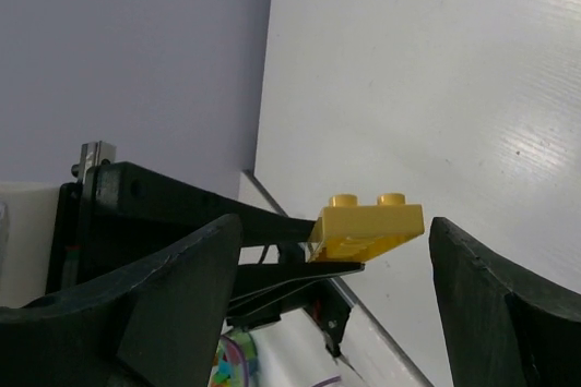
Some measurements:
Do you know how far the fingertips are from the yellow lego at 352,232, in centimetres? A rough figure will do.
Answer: 2 centimetres from the fingertips.
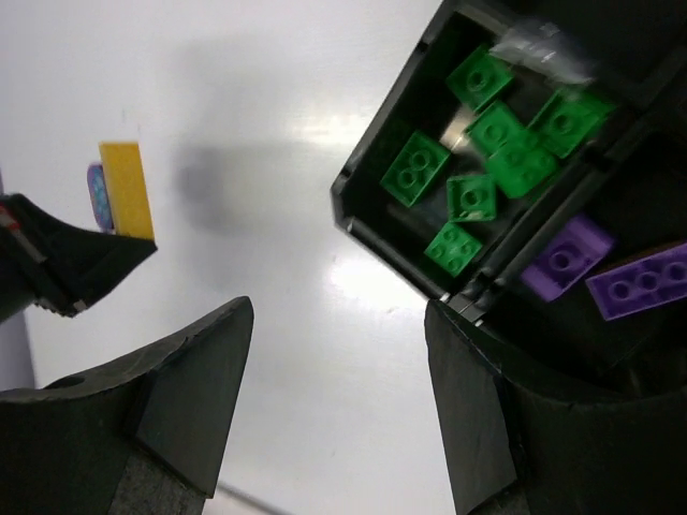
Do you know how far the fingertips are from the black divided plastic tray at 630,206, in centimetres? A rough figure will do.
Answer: 23 centimetres from the fingertips.
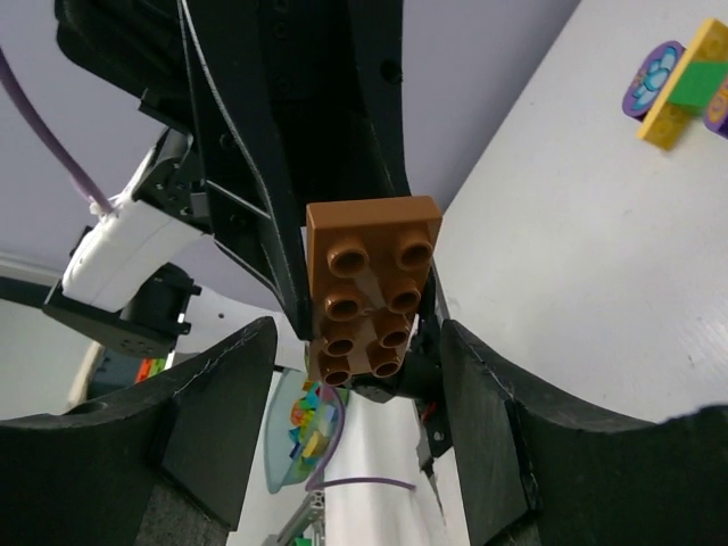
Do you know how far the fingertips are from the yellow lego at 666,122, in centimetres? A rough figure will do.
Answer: 35 centimetres from the fingertips.
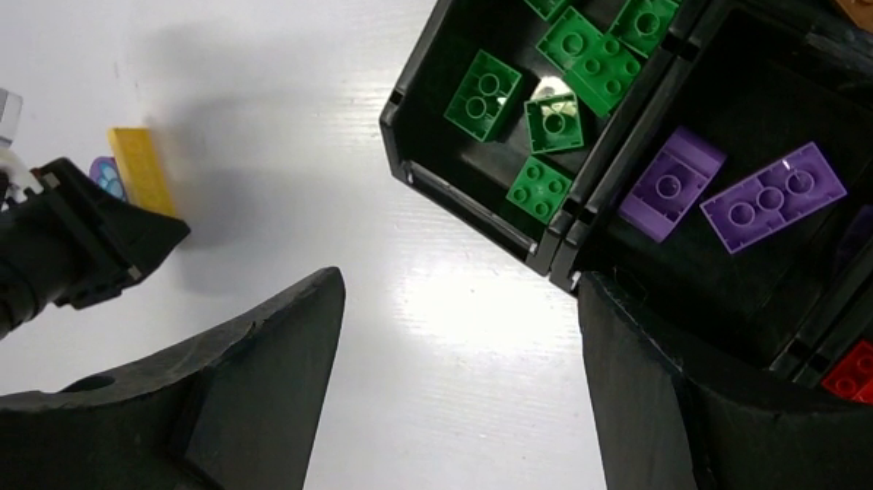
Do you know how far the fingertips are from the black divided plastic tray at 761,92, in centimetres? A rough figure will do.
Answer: 24 centimetres from the fingertips.
